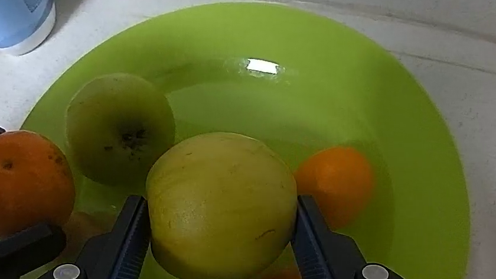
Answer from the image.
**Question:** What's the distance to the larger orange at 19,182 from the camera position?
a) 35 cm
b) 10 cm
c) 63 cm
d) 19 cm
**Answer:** b)

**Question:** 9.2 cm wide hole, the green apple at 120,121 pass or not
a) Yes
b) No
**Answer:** a)

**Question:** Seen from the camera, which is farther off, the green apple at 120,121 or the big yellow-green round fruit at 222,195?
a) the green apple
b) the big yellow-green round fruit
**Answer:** a)

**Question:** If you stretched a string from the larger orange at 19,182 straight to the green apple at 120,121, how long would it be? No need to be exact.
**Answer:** 5 cm

